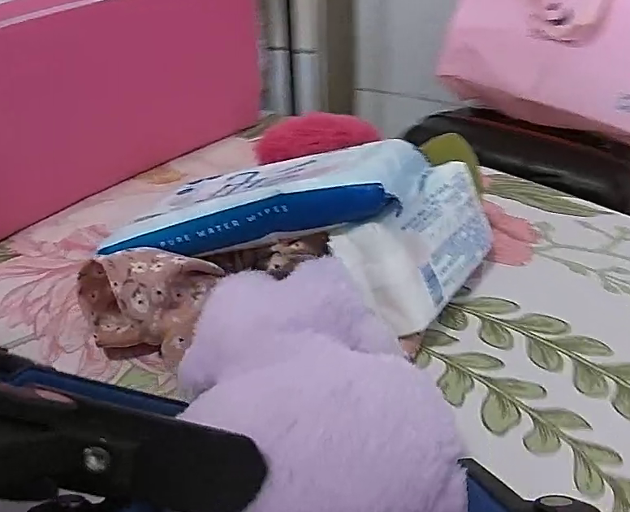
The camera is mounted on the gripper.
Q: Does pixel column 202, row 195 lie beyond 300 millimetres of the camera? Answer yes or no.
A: no
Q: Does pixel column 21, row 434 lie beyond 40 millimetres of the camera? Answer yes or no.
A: yes
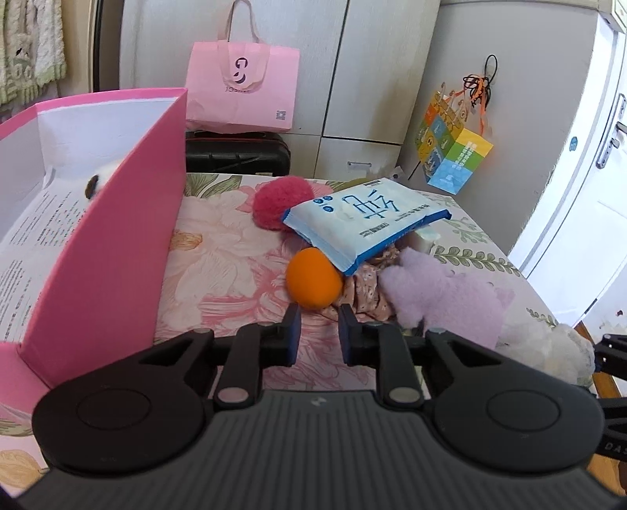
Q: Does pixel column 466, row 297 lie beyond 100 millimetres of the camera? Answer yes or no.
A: yes
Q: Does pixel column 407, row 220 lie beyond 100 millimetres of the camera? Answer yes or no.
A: yes
